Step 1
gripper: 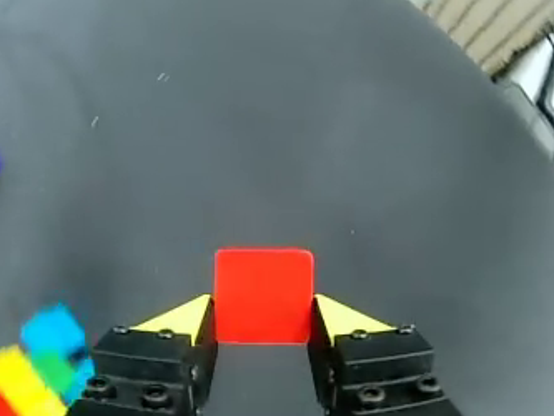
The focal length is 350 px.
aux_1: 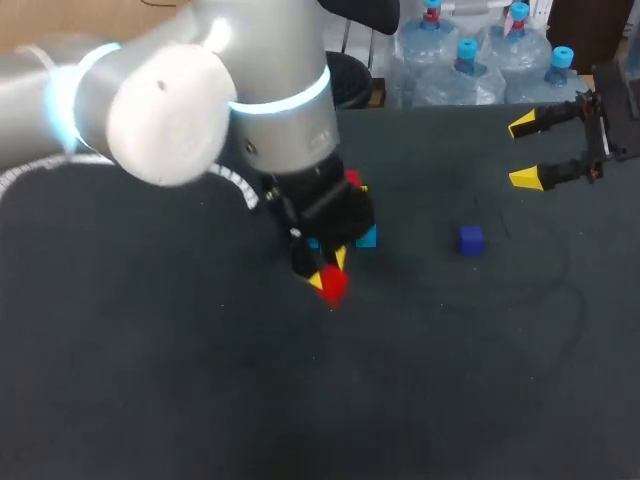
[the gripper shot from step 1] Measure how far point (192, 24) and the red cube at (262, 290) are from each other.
Approximately 195 millimetres
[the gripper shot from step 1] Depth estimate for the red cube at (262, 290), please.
Approximately 113 millimetres
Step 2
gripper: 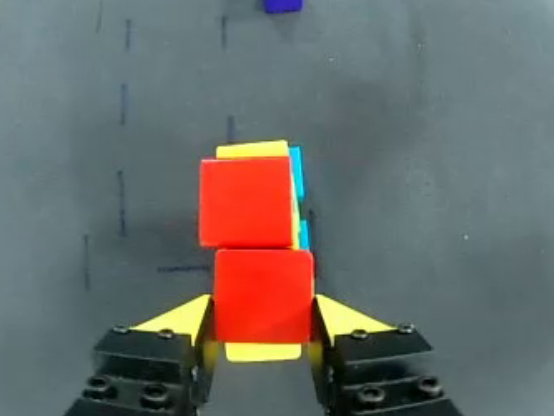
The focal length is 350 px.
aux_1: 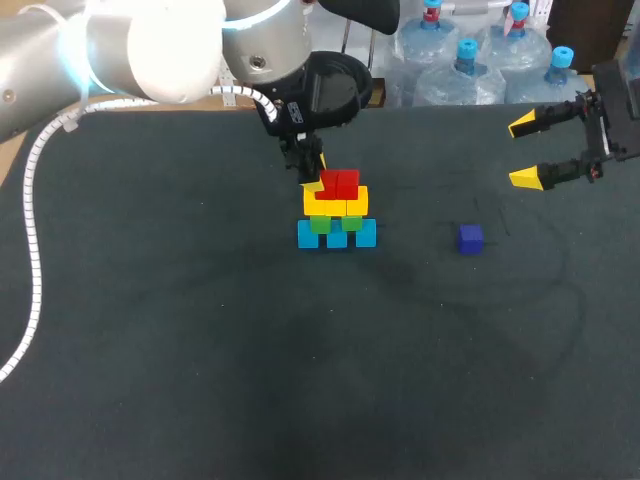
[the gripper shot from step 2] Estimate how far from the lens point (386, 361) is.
Approximately 77 millimetres
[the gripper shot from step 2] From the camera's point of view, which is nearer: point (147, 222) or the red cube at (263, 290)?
The red cube at (263, 290)
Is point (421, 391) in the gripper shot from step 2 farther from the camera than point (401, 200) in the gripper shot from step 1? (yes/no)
No
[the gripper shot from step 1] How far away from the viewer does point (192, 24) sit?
Approximately 216 millimetres
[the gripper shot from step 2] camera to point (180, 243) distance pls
Approximately 230 millimetres
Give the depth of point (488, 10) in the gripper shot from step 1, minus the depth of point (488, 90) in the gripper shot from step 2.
183 millimetres
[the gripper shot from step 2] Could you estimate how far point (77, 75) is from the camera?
Approximately 248 millimetres
